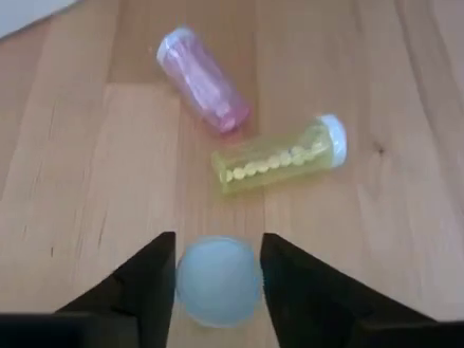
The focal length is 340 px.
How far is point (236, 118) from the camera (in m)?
0.188
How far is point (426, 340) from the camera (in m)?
0.042
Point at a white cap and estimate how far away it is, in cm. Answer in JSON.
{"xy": [335, 126], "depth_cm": 16.4}
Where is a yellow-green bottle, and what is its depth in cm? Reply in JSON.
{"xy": [255, 163], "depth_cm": 17.4}
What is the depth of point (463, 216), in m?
0.169
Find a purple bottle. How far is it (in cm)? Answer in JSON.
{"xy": [187, 61], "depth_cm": 19.3}
